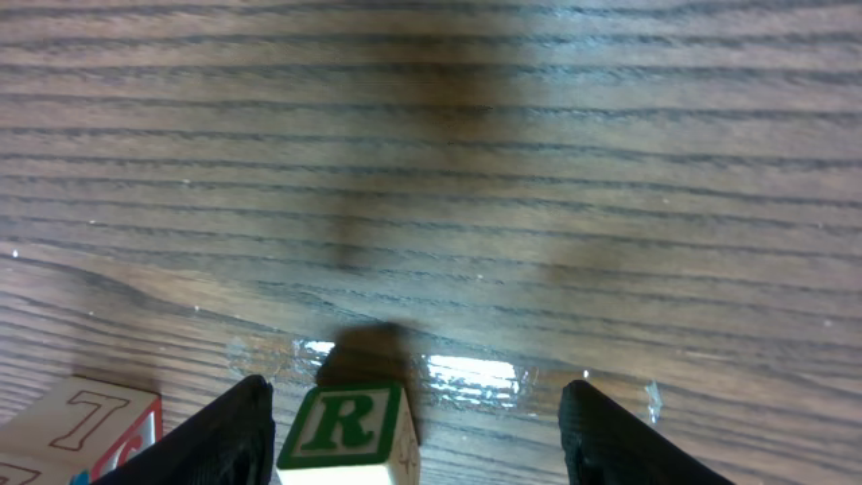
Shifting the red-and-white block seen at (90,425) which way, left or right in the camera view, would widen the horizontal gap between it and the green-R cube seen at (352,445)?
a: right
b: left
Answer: b: left
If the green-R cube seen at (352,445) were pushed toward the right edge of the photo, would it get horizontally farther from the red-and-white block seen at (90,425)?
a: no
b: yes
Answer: b: yes
